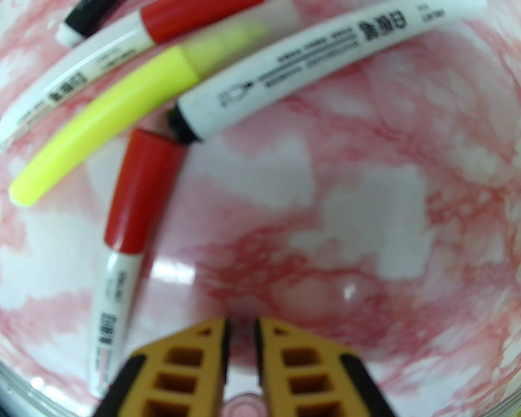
Would the frosted see-thru cap at (237, 36) have to move leftward in the image to sit directly above or below the red cap at (152, 163)?
A. no B. yes
B
In this photo, which edge of the frosted see-thru cap at (237, 36) faces toward the white cap at (66, 36): left or right?
A. left B. right
A
Suppose the red cap at (152, 163) and the white cap at (66, 36) swapped positions. From the camera's view, which side of the white cap at (66, 36) would the red cap at (152, 163) sit on, left or right?
A. left B. right
A
